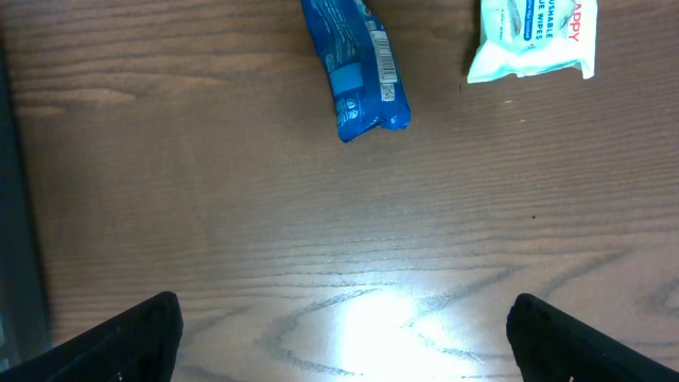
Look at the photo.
To aim directly at the barcode at (380, 41), the end effector must shift, in its own camera frame, up.
The gripper's remaining advance to be level with the blue packet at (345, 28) is 7.4 inches.
To line up with the barcode at (380, 41), the gripper must shift right.
In the end effector frame, the vertical misalignment between the approach axis and the blue packet is 2.7 inches up.
With respect to the gripper tips, the lateral displacement of the blue packet is 0.1 inches to the right.
